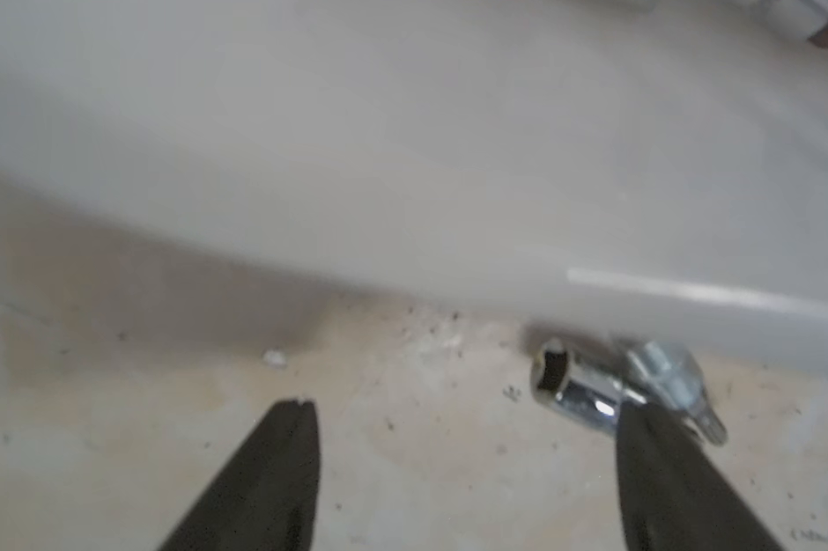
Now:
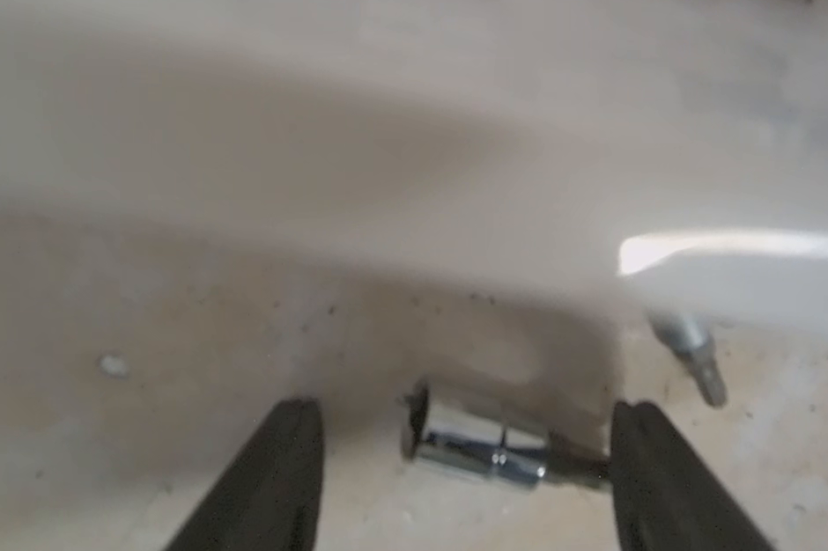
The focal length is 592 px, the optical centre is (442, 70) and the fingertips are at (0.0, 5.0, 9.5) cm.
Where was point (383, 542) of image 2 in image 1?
[485, 508]
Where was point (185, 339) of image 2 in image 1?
[335, 337]
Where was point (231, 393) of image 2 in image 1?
[368, 382]
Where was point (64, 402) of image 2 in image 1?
[232, 387]
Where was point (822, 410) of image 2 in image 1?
out of view
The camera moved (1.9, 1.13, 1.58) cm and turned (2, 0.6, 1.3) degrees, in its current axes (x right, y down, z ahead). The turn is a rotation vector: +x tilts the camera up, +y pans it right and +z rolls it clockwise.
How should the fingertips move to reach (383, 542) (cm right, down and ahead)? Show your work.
Match in image 1: (485, 508)
Lens distortion: small
Without the rotation = (485, 508) rotated by (-2, -0.6, -1.3) degrees = (490, 539)
Disparity in x = 490 - 383 = 107 px
Pixels from centre = 490 - 442 = 48 px
Depth = (focal length * move right - pixels from centre * move ahead) / disparity = (592 * 1.9 - 48 * 1.58) / 107 = (1124.8 - 75.84) / 107 = 1048.96 / 107 = 9.8 cm
Right of the camera: about -1.0 cm
Down from the camera: about 7.4 cm
From the fingertips = (right, down, depth) - fingertips = (-1.0, 7.4, 9.8) - (0.0, 5.0, 9.5) = (-1.0, 2.4, 0.3) cm
Would closing now pinch that exact spot? no
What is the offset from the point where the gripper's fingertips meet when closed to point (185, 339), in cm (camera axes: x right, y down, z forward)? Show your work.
Match in image 1: (335, 337)
Lens distortion: small
Without the rotation = (335, 337) rotated by (-2, -0.6, -1.3) degrees = (333, 365)
Disparity in x = 333 - 185 = 148 px
Pixels from centre = 333 - 442 = -109 px
Depth = (focal length * move right - pixels from centre * move ahead) / disparity = (592 * 1.9 - (-109) * 1.58) / 148 = (1124.8 - (-172.22)) / 148 = 1297.02 / 148 = 8.8 cm
Right of the camera: about -3.8 cm
Down from the camera: about 3.7 cm
From the fingertips = (right, down, depth) - fingertips = (-3.8, 3.7, 8.8) - (0.0, 5.0, 9.5) = (-3.8, -1.3, -0.7) cm
Would closing now pinch that exact spot? maybe
